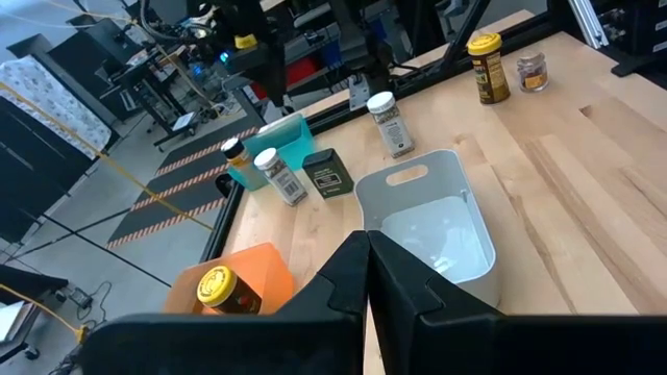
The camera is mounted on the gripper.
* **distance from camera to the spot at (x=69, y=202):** 182.7 in.
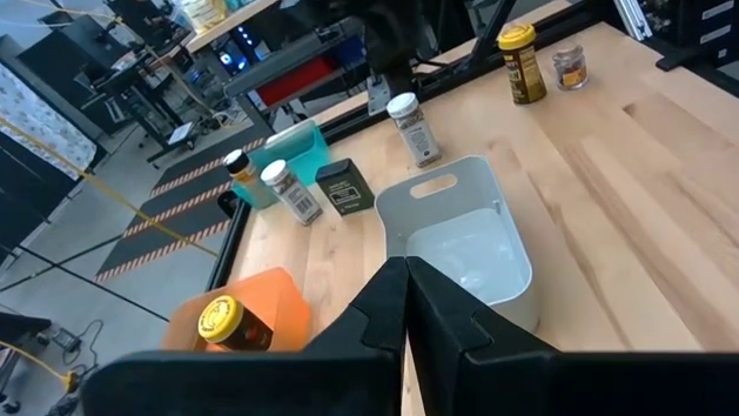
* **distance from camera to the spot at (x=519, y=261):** 15.1 in.
